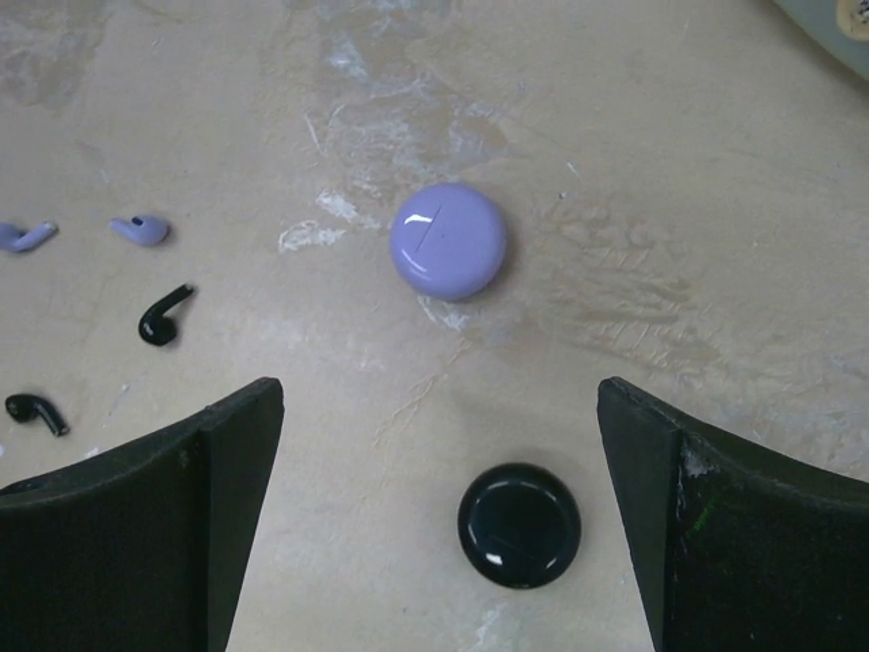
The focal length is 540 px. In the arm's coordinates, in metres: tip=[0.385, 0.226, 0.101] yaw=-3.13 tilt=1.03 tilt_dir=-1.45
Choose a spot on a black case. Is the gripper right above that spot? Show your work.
Black case: at (520, 524)
Spot straight below the gripper: (475, 394)
Gap right in the picture: about 0.018 m
Gap up in the picture: about -0.051 m
Picture right, in the arm's axes = (cos(yaw), sin(yaw)) = (cos(-3.13), sin(-3.13)) = (-1.000, -0.012)
Picture up, in the arm's axes = (-sin(yaw), cos(yaw)) = (0.012, -1.000)
Move = gap right * picture right + gap up * picture up = 0.018 * (-1.000, -0.012) + (-0.051) * (0.012, -1.000) = (-0.019, 0.051) m
Target = tip + move = (0.385, 0.226) + (-0.019, 0.051) = (0.366, 0.277) m
Length of the move = sqrt((-0.019)^2 + 0.051^2) = 0.054 m
Lined up (within 0.02 m)? 0.054 >= 0.02, so no
